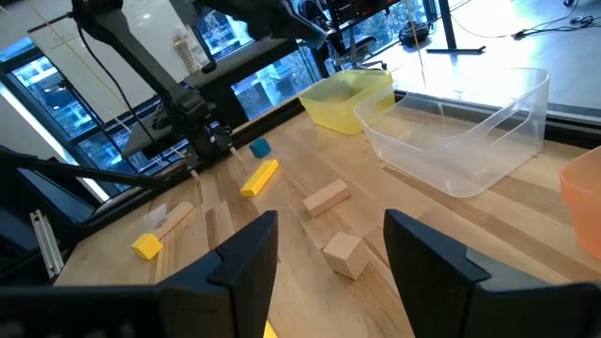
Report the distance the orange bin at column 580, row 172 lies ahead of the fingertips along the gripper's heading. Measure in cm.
10.3

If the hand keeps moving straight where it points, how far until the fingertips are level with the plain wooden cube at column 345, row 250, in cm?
15.1

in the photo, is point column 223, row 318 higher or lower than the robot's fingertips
lower

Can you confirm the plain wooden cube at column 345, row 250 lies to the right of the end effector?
yes

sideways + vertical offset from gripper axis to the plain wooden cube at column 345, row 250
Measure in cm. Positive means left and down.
(-2.7, 11.9)

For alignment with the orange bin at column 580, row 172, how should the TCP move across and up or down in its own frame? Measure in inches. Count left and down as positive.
(-7.2, 0.8)

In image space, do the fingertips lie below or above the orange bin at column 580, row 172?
below

